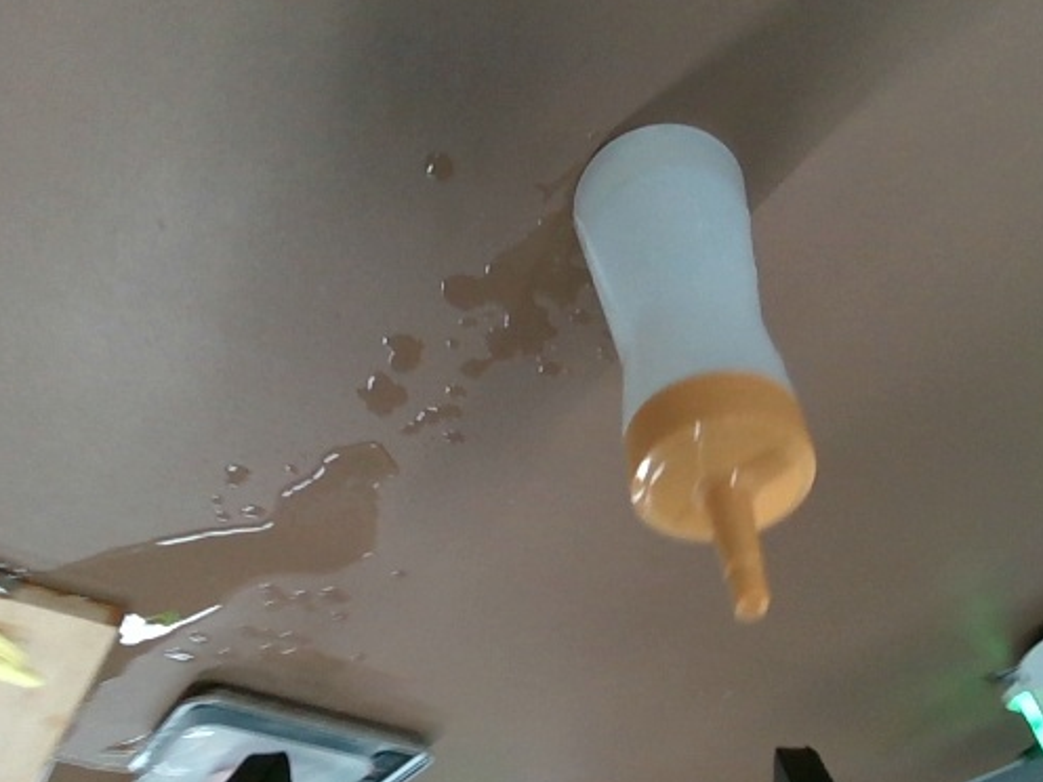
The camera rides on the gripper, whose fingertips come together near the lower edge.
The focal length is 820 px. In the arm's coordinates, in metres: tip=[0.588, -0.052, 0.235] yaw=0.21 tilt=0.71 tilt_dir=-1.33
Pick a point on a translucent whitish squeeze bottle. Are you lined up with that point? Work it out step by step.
Translucent whitish squeeze bottle: at (718, 438)
Going straight down, the gripper lands at: (537, 175)
Offset right in the picture ≈ 0.049 m
Offset up in the picture ≈ 0.006 m, ignoring height (the point only appears below the landing spot because of the viewpoint)
Picture right, in the arm's axes = (cos(yaw), sin(yaw)) = (cos(0.21), sin(0.21)) = (0.978, 0.208)
Picture up, in the arm's axes = (-sin(yaw), cos(yaw)) = (-0.208, 0.978)
Move = offset right × picture right + offset up × picture up = 0.049 × (0.978, 0.208) + 0.006 × (-0.208, 0.978) = (0.047, 0.016) m
Goal = tip + move = (0.588, -0.052) + (0.047, 0.016) = (0.635, -0.036) m
Length of the move = √(0.047² + 0.016²) = 0.050 m
Lined up (within 0.02 m)? 0.050 ≥ 0.02, so no
